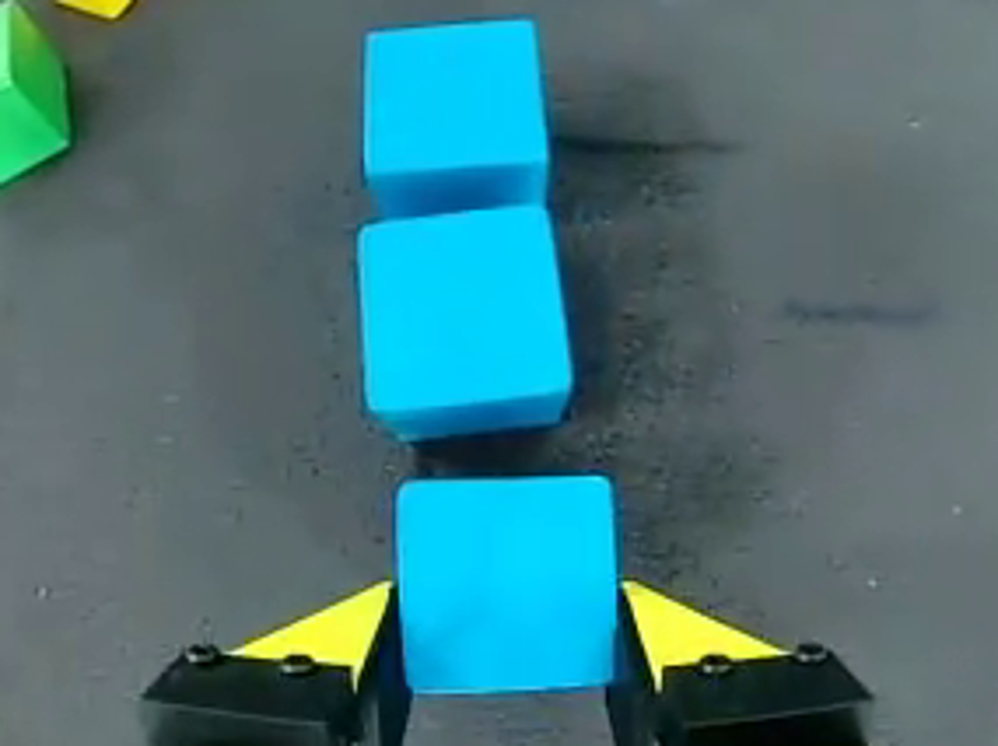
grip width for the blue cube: 0.03 m
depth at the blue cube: 0.09 m
